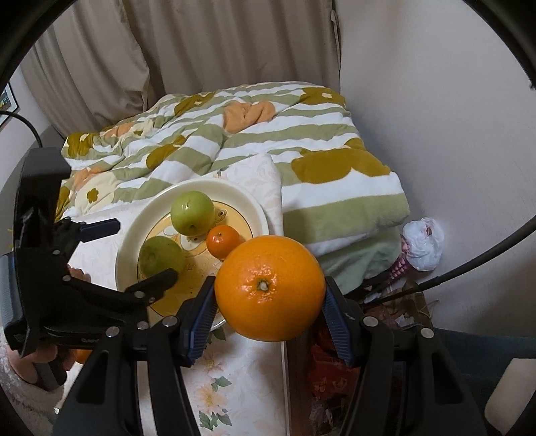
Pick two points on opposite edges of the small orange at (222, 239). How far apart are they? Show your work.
True size ≈ 3.7 cm
Edge pixels: (209, 252), (234, 228)
Size in pixels = √((234 − 209)² + (252 − 228)²) = 35 px
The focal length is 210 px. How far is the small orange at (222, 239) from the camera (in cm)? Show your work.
Distance from the camera = focal length × true size ÷ size in pixels = 210 × 3.7 ÷ 35 = 22.2 cm
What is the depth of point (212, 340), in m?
0.187
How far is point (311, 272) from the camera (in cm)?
9.5
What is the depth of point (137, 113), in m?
1.034
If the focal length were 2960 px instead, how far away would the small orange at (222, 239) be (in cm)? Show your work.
Distance from the camera = focal length × true size ÷ size in pixels = 2960 × 3.7 ÷ 35 = 312.9 cm
